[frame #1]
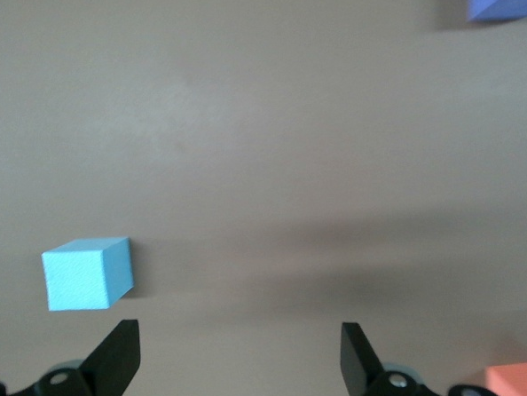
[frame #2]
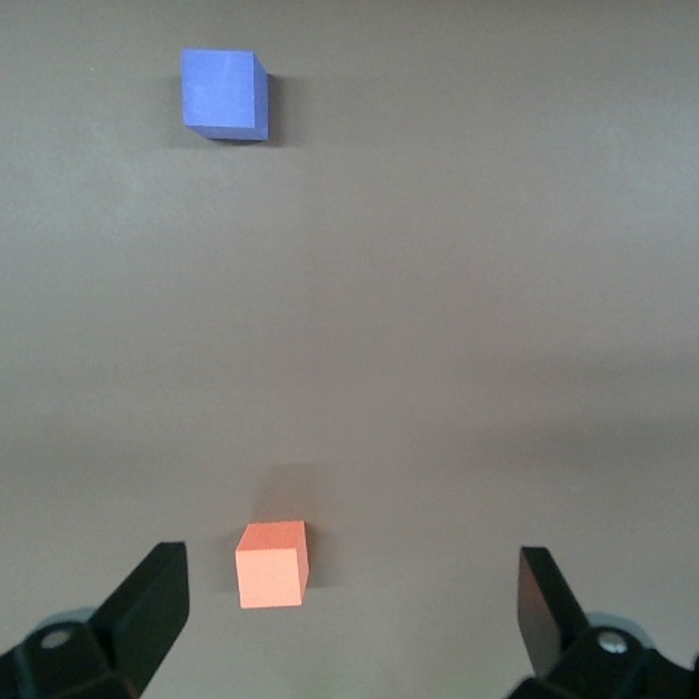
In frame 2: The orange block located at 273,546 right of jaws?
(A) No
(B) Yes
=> (A)
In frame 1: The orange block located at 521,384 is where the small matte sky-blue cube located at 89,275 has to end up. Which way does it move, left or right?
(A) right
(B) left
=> (A)
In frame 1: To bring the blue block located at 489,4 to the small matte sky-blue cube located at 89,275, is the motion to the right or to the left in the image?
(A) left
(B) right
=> (A)
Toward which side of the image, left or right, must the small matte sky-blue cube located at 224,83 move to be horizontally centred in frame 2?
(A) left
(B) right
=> (B)
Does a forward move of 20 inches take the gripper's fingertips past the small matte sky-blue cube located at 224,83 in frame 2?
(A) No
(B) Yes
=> (B)
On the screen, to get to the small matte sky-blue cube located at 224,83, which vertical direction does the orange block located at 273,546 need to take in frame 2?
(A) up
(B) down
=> (A)
